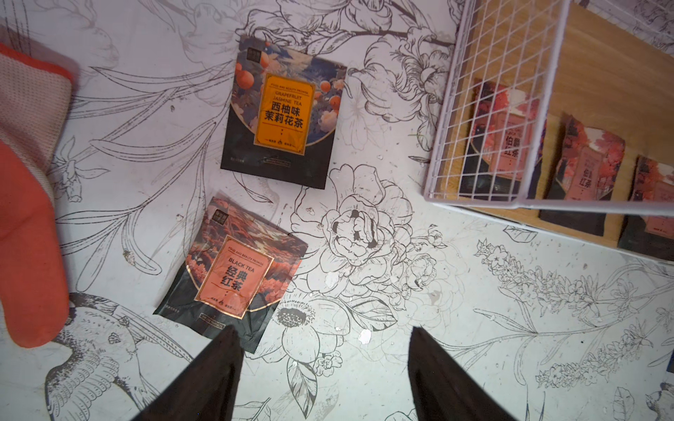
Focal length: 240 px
Prompt: How far are the pincers' tips from the orange-label tea bag located at (239, 268)?
Response: Right now, the orange-label tea bag located at (239, 268) is 9.9 cm from the gripper tips.

